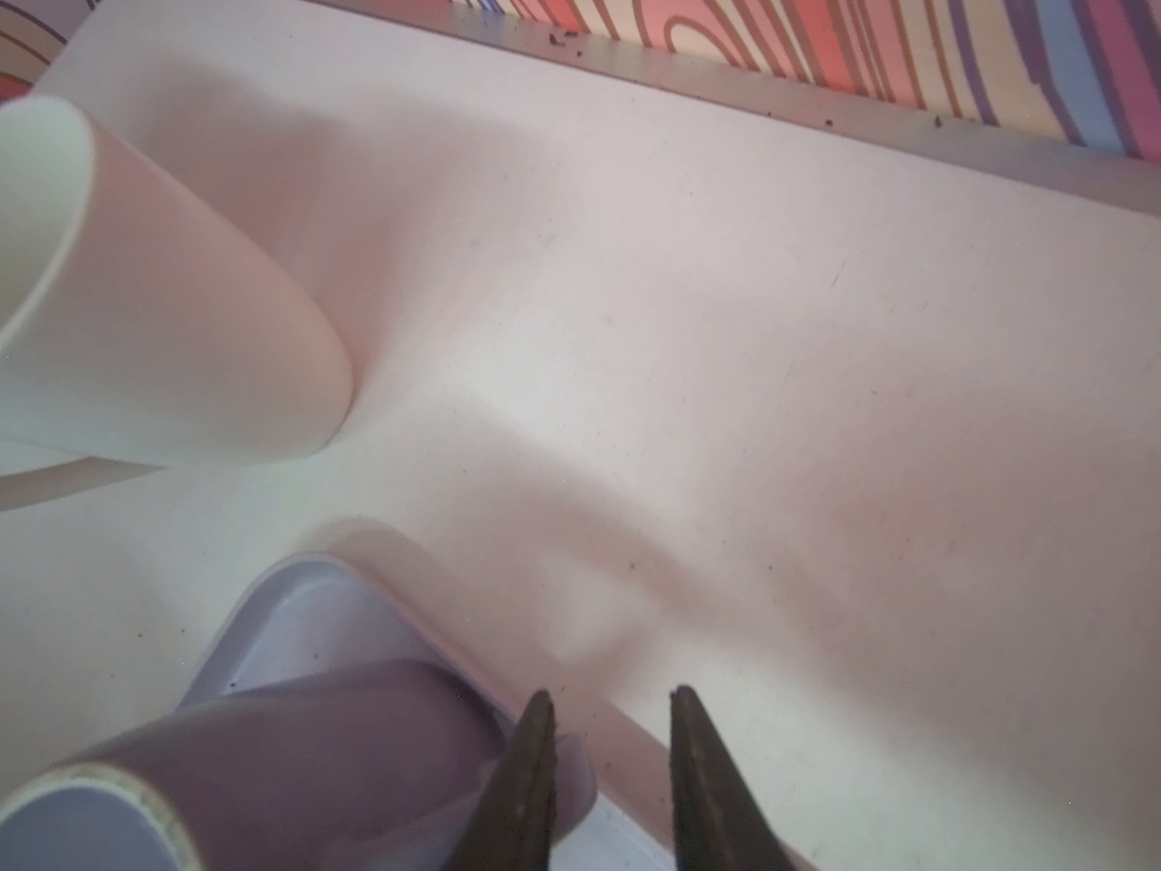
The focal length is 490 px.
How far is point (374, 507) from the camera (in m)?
0.190
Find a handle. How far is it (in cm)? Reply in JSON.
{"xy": [88, 471], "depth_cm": 17.0}
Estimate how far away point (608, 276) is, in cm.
19.4
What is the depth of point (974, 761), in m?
0.127
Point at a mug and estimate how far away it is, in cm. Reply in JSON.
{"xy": [128, 337], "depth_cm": 12.2}
